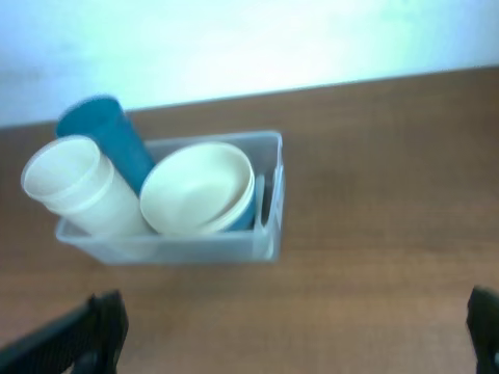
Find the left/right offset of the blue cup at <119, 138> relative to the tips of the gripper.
Left: 23.4 cm.

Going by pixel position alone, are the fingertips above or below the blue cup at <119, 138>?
Below.

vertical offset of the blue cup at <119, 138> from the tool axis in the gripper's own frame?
Down: 6.1 cm.

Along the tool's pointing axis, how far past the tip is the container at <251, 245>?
30.0 cm.

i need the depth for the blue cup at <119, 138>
45.9 cm.

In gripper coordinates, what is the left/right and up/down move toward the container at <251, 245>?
Left: 5.1 cm, then down: 18.6 cm.

